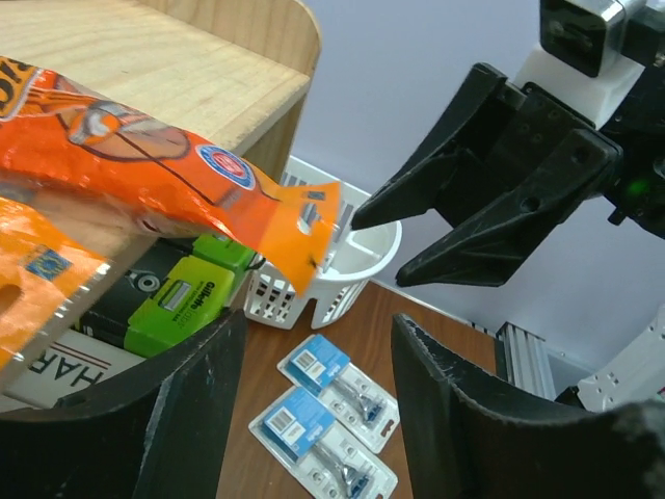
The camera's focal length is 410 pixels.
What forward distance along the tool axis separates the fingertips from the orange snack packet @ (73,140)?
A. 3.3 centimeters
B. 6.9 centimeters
A.
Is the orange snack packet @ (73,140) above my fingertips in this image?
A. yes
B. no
A.
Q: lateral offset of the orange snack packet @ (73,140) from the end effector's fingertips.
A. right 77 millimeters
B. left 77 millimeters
B.
